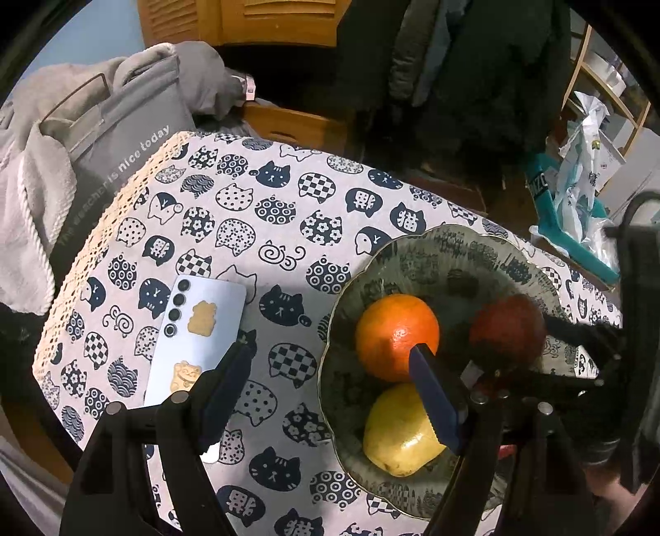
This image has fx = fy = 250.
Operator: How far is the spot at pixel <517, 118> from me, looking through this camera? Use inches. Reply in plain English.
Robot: Depth: 13.0 inches.
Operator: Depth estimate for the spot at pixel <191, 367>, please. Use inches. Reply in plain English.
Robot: Looks like 6.9 inches.
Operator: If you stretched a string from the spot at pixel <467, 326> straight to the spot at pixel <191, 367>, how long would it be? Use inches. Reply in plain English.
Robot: It comes to 10.0 inches.
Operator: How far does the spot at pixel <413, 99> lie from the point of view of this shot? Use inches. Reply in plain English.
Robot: Somewhere near 14.0 inches.
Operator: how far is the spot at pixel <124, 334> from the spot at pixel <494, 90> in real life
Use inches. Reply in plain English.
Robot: Estimated: 24.8 inches.
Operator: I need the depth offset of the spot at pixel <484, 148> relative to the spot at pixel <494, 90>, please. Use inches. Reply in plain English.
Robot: Roughly 5.9 inches farther from the camera.
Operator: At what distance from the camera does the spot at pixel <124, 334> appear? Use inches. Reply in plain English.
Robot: Around 7.2 inches.
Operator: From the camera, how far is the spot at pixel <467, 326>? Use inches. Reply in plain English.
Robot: 8.6 inches, roughly.
